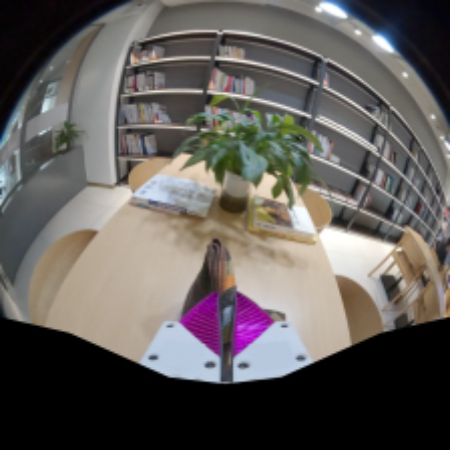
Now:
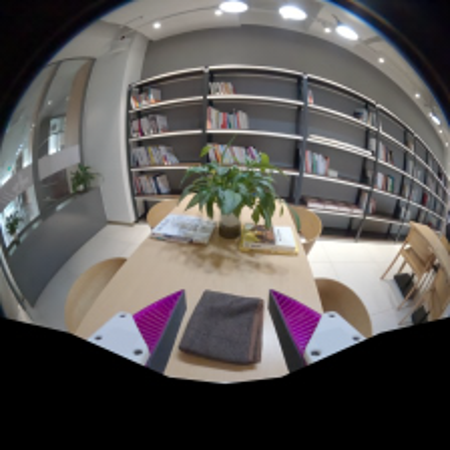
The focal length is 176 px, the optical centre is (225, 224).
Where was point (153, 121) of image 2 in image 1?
[151, 78]
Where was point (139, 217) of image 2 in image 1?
[121, 179]
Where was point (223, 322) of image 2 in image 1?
hidden
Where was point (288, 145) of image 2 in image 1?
[292, 121]
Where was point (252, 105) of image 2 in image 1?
[262, 74]
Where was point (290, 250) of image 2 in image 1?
[308, 237]
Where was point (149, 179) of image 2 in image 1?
[136, 138]
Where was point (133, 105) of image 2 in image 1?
[132, 61]
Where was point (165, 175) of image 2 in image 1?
[154, 135]
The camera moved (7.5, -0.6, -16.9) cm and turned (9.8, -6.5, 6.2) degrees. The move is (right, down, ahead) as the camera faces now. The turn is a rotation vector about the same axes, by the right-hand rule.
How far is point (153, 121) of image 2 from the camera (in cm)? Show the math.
Same point in image 1: (151, 78)
Lens distortion: too large to triangulate
Depth: about 173.3 cm
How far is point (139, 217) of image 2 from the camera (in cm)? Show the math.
Same point in image 1: (121, 179)
Lens distortion: too large to triangulate
Depth: about 243.5 cm
